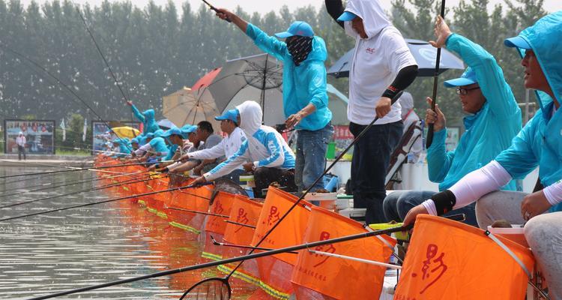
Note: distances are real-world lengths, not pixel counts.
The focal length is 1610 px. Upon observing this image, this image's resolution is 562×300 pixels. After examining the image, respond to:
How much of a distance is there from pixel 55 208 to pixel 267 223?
17.3 m

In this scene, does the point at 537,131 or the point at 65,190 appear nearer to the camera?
the point at 537,131

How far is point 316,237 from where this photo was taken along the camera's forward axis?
27.5 feet

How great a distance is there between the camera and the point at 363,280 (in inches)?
307

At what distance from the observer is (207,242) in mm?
14840

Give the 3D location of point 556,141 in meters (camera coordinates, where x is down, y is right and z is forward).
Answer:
(-0.04, 1.16, 6.76)

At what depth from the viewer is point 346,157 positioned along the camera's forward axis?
38505 mm

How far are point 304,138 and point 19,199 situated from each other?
1832 centimetres

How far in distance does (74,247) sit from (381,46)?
5499 mm

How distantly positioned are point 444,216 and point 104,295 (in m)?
2.76

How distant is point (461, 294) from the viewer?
5.94 meters

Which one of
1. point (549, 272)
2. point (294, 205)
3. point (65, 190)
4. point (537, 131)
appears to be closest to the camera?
point (549, 272)

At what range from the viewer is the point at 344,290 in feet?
25.8

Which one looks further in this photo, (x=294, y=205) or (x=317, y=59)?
(x=317, y=59)

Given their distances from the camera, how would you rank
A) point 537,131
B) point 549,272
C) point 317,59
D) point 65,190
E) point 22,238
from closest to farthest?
1. point 549,272
2. point 537,131
3. point 317,59
4. point 22,238
5. point 65,190

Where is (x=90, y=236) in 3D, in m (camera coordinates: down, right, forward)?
(0.96, -2.11, 17.80)

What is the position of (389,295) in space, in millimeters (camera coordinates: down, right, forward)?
(708, 526, 7830)

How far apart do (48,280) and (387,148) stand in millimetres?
2586

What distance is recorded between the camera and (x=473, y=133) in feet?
31.0

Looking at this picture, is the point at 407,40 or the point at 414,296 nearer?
the point at 414,296

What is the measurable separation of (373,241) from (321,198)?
393cm

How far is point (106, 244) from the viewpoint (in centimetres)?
1635

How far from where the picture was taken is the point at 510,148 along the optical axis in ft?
24.7
